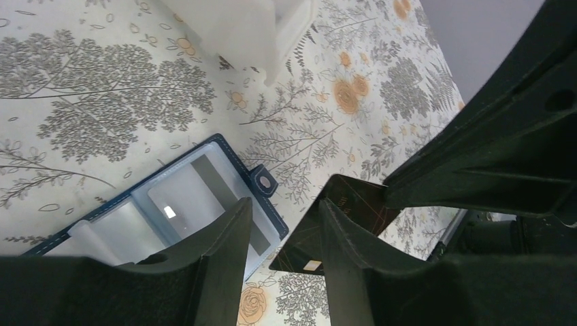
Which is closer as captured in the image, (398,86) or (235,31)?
(235,31)

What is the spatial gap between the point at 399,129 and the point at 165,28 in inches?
12.65

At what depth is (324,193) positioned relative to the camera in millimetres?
142

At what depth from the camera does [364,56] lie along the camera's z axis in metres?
0.41

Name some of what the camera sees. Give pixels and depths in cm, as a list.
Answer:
- card holder [205,193]: 20.4 cm
- dark card [305,236]: 16.7 cm

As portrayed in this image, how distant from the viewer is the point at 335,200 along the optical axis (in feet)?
0.47

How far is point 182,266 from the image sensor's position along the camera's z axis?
0.06 metres

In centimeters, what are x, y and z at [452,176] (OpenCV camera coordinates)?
(7.8, 0.5, 13.9)

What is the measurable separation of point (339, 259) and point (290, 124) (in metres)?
0.21

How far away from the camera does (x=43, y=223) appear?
159mm

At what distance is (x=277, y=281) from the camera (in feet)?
0.78

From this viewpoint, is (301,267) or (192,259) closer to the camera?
(192,259)

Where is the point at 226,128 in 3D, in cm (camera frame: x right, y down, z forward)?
(-5.3, -3.1, 24.3)

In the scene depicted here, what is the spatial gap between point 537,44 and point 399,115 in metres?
0.31

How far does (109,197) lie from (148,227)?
0.03m

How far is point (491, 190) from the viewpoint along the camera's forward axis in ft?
0.49

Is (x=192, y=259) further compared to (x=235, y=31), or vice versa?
(x=235, y=31)

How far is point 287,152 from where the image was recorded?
278mm
